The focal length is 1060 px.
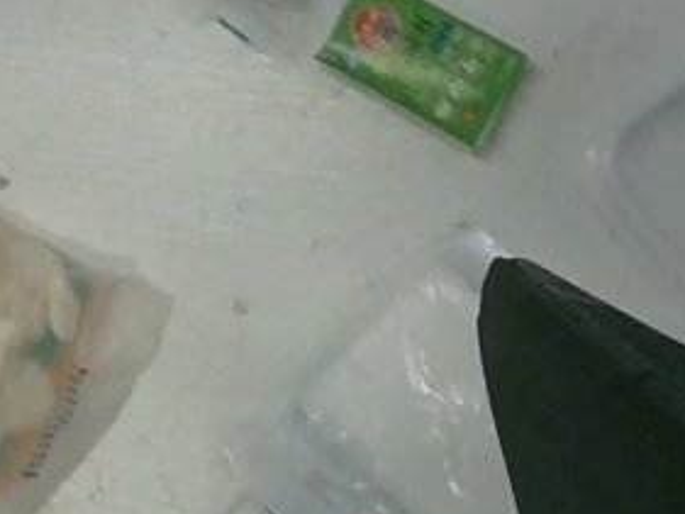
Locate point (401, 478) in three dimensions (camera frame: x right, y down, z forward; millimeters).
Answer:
(16, 66, 334)

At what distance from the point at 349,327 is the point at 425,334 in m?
0.03

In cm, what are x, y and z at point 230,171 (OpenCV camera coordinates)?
(-3.8, -2.9, 35.3)

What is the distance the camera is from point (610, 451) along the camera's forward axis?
0.359ft

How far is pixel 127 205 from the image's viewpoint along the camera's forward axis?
0.36 m

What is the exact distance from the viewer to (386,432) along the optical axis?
1.098ft

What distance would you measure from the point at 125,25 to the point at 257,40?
47 mm

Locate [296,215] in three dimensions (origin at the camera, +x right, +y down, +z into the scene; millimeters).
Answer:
(-16, -14, 352)

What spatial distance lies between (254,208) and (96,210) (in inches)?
2.16

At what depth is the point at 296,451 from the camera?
1.139 ft

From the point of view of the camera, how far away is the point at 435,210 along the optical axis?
349 mm

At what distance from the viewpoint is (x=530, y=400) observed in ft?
0.44

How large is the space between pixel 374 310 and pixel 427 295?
0.02 m

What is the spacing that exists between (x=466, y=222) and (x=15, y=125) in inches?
6.18

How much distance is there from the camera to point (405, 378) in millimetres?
334

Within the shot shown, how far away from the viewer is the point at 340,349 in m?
0.34

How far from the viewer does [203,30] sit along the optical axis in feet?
1.16

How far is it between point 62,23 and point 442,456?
0.625 feet
